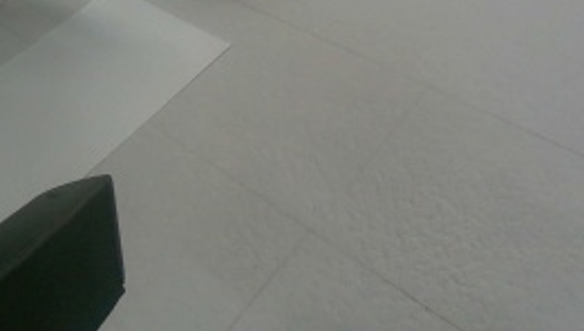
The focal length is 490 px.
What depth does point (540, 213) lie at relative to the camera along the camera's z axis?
18.5cm

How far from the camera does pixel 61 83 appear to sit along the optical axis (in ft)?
0.87

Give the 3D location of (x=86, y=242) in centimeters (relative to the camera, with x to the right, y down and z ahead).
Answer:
(-3.2, 1.2, 7.8)

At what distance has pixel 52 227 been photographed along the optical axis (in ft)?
0.23

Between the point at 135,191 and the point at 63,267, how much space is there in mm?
153

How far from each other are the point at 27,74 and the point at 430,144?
0.721 feet

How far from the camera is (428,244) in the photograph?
0.18 m

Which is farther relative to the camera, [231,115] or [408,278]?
[231,115]

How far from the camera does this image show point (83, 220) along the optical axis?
7.8 centimetres

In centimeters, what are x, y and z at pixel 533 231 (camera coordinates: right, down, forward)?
(9.2, 2.5, 18.2)

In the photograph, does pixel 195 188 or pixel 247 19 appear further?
pixel 247 19

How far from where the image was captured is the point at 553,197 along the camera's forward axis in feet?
0.62

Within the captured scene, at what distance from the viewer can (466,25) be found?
0.25 m

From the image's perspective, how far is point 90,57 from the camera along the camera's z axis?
27.5 centimetres

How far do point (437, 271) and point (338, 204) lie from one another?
0.05m

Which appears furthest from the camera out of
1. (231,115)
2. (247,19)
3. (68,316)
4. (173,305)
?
(247,19)

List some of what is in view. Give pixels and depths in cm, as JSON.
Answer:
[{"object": "sheet", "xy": [63, 101], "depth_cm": 25.8}]

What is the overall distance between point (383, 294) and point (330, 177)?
0.06m
